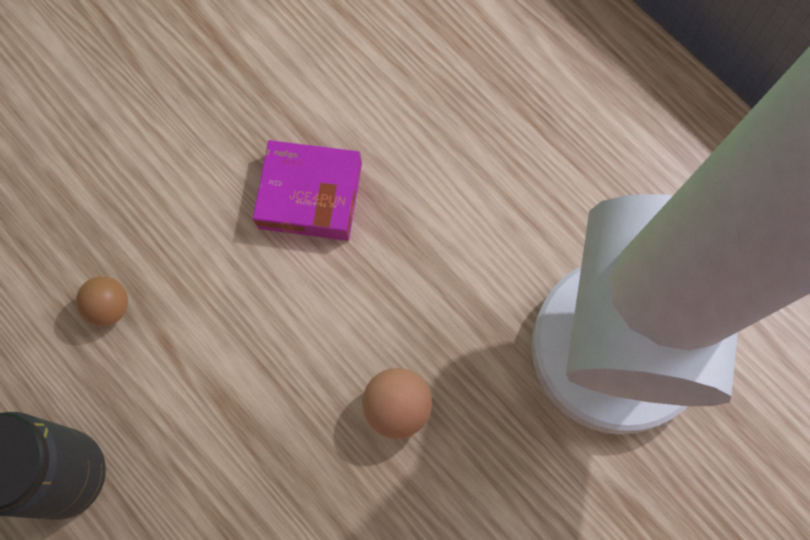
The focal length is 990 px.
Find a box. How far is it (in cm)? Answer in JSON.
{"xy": [308, 190], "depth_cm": 85.6}
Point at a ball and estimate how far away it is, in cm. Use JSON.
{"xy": [101, 301], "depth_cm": 82.4}
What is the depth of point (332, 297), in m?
0.861
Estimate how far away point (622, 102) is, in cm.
90.0
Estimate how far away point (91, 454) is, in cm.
79.5
